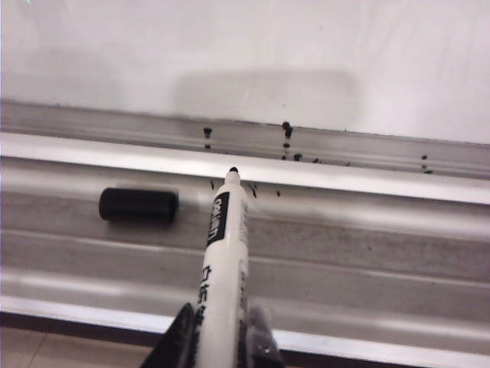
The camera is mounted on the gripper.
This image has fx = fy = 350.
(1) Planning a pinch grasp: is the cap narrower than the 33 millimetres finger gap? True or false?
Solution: true
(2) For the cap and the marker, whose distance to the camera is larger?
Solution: The farther one is the cap.
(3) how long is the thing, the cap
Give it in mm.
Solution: It comes to about 35 millimetres.
